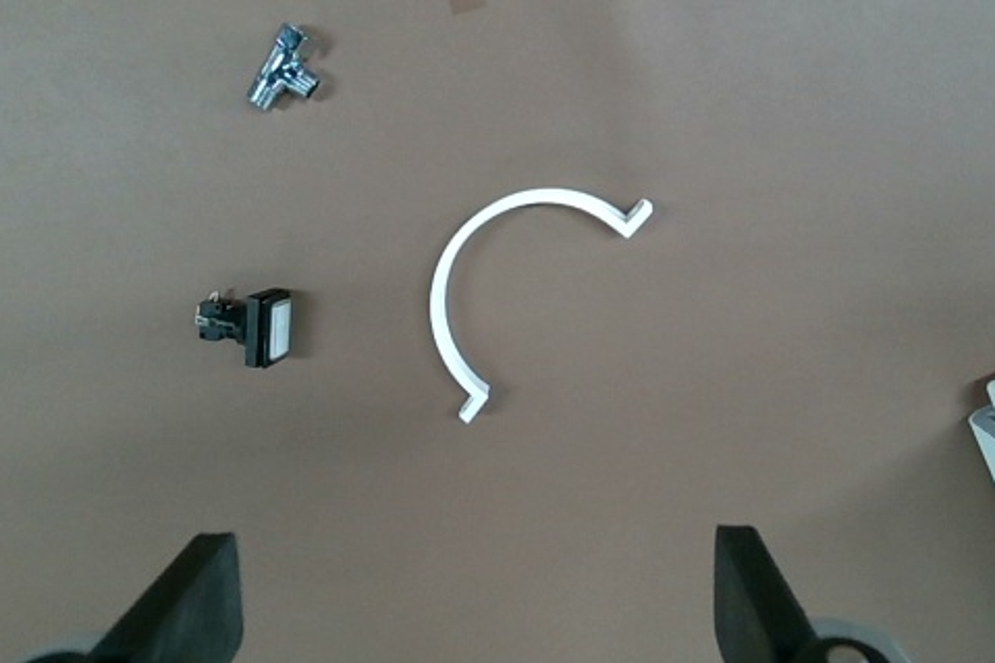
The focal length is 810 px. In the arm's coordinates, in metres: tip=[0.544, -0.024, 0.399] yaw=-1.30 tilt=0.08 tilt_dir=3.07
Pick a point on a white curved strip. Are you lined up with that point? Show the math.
White curved strip: pixel (624, 223)
Spot straight below the gripper: (532, 237)
Offset right in the picture ≈ 0.063 m
Offset up in the picture ≈ 0.011 m
Picture right, in the arm's axes = (cos(yaw), sin(yaw)) = (cos(-1.30), sin(-1.30)) = (0.267, -0.964)
Picture up, in the arm's axes = (-sin(yaw), cos(yaw)) = (0.964, 0.267)
Move = offset right · picture right + offset up · picture up = 0.063 · (0.267, -0.964) + 0.011 · (0.964, 0.267) = (0.027, -0.058) m
Goal = tip + move = (0.544, -0.024) + (0.027, -0.058) = (0.571, -0.082) m
Length of the move = √(0.027² + (-0.058)²) = 0.064 m
Lined up (within 0.02 m)? 0.064 ≥ 0.02, so no
